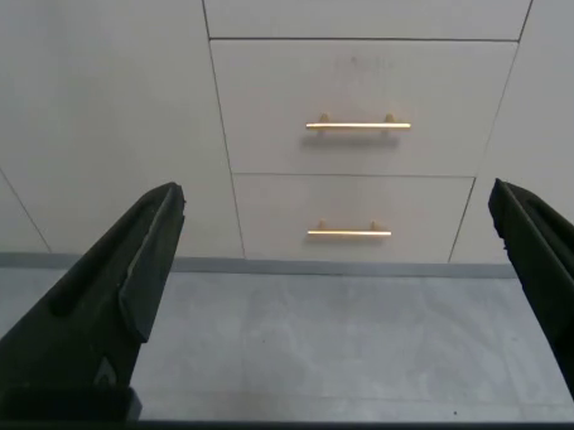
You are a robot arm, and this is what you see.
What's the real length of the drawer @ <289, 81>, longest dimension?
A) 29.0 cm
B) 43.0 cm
B)
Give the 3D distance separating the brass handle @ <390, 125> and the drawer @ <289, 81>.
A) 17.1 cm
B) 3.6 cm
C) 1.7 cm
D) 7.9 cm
A)
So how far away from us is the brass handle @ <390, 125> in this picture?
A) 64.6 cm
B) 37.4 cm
A)
